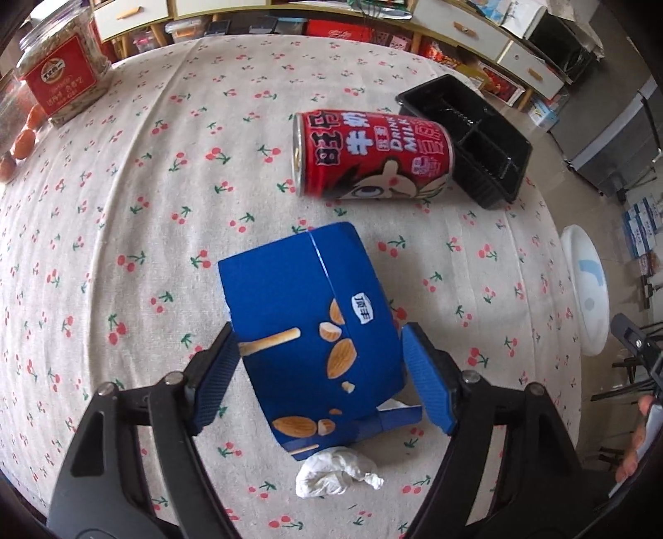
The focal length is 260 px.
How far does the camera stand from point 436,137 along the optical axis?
11.8 cm

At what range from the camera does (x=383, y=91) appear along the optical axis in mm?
201

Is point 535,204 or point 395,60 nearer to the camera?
point 535,204

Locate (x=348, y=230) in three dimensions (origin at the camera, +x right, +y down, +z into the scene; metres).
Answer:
(0.014, -0.015, 0.123)

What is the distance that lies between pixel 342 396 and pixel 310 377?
1.6 cm

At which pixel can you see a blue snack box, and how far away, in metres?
(315, 332), 0.104 metres

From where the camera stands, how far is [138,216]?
129mm

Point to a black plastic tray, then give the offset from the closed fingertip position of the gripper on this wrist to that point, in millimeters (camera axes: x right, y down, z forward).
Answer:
(473,137), offset (129, -139, 39)

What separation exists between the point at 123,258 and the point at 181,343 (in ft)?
0.209

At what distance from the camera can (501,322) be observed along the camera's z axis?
0.140m

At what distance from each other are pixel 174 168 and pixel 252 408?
0.154m

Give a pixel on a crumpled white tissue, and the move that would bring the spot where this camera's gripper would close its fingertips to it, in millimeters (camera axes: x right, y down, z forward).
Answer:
[336, 473], offset (7, 56, -49)

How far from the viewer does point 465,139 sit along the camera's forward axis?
0.534 ft

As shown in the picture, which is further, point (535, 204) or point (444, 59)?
point (444, 59)

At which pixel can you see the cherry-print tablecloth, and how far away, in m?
(124, 232), 0.123 m

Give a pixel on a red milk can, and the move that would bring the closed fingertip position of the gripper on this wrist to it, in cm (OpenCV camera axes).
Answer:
(373, 156), offset (2.6, -8.5, -1.7)

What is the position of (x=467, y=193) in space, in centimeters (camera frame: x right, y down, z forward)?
(11.5, -5.3, 17.1)

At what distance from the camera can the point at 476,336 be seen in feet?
0.443

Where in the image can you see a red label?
(62, 75)

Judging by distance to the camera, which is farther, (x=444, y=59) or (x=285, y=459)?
(x=444, y=59)

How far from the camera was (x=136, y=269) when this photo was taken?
0.120m

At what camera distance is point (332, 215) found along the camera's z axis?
149 millimetres

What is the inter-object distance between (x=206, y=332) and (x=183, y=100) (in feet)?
0.631
